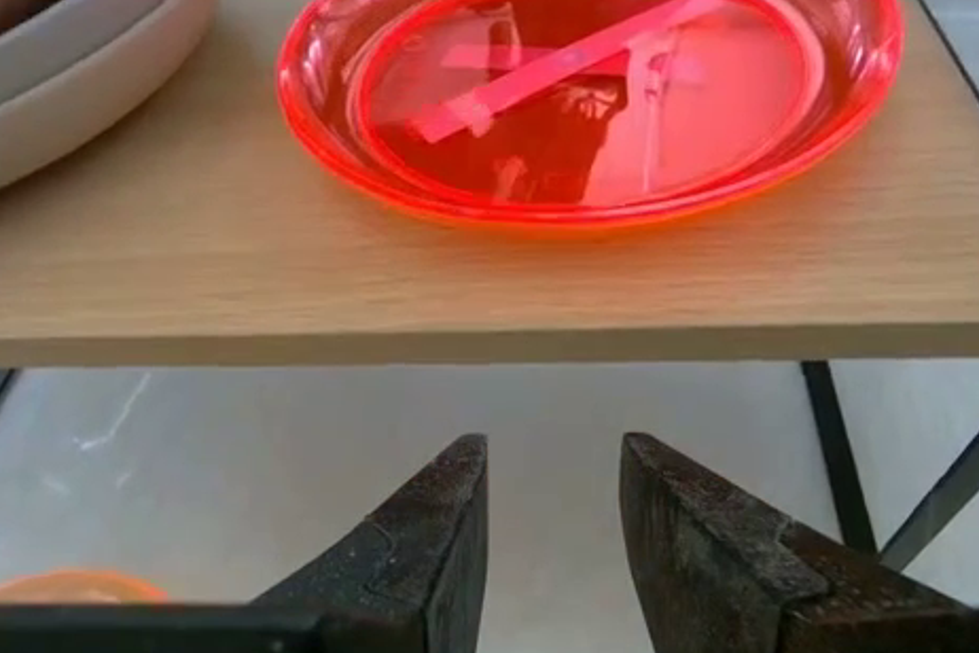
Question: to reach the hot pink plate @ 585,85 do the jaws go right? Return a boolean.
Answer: true

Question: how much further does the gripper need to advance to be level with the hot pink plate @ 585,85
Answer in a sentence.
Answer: Ignoring sideways offset, the hot pink plate @ 585,85 is ahead of the fingertips along the tool axis by 10.2 cm.

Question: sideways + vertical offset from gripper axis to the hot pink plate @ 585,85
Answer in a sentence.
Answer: To line the gripper up with the hot pink plate @ 585,85 in its own frame, it should move 1.4 cm to the right and 6.1 cm up.

